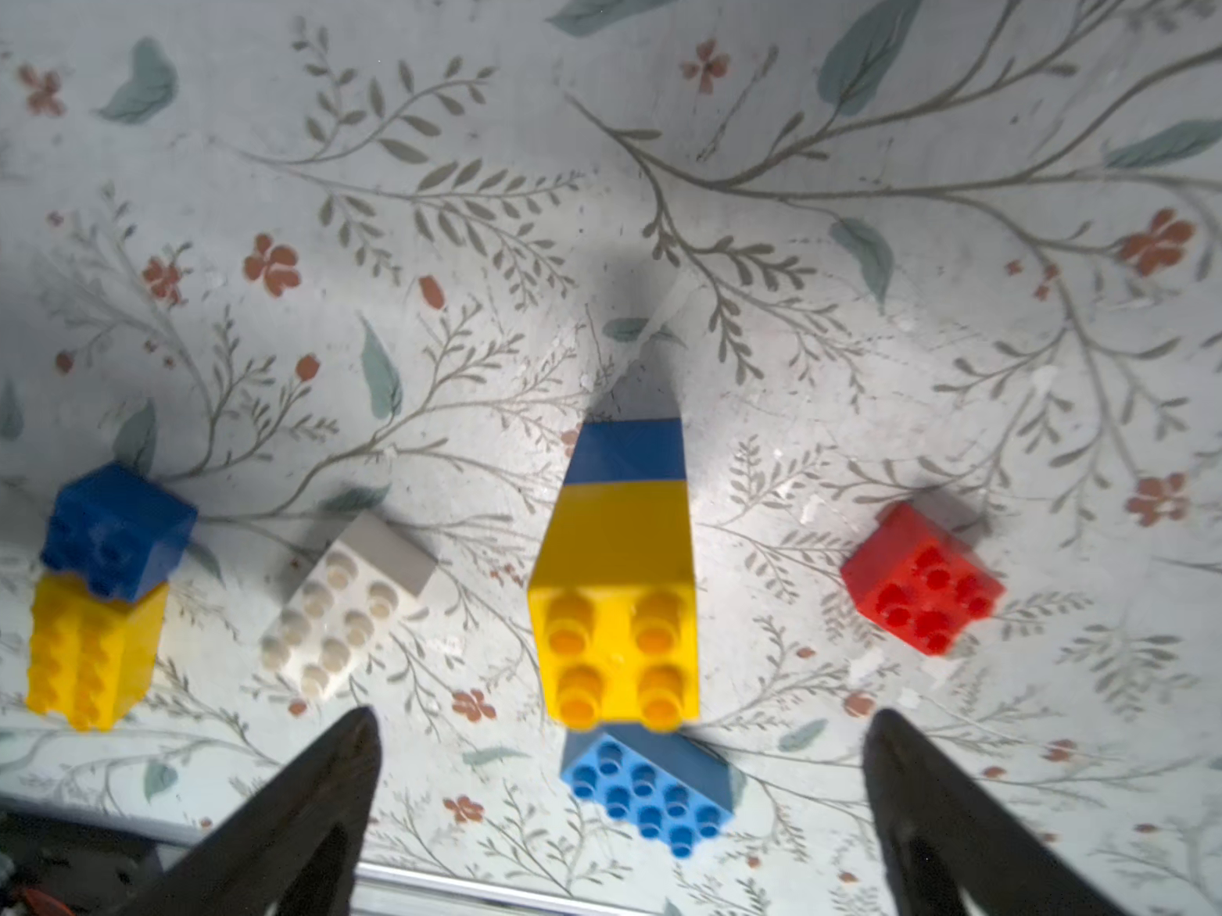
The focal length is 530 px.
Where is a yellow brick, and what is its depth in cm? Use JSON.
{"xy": [612, 578], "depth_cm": 9.8}
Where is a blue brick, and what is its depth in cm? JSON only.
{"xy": [122, 527], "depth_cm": 17.3}
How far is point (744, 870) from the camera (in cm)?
24.8
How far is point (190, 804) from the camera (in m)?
0.257
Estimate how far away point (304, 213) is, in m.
0.149
